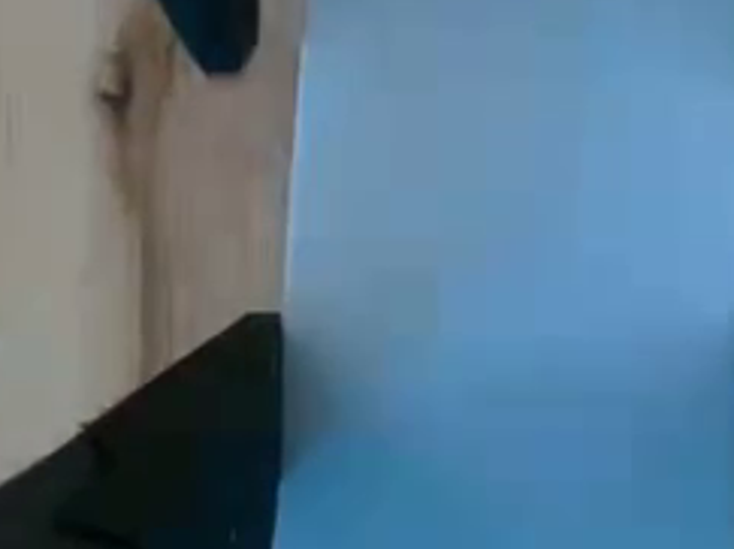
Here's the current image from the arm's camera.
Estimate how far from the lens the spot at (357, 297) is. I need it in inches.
Approximately 3.6 in.
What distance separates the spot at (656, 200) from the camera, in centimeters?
9.0 cm or so.
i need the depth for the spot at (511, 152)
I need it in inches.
Somewhere near 3.6 in.
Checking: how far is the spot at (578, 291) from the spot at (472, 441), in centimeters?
The distance is about 1.7 cm.
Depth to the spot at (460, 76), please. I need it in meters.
The depth is 0.091 m.
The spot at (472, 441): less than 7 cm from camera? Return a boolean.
False
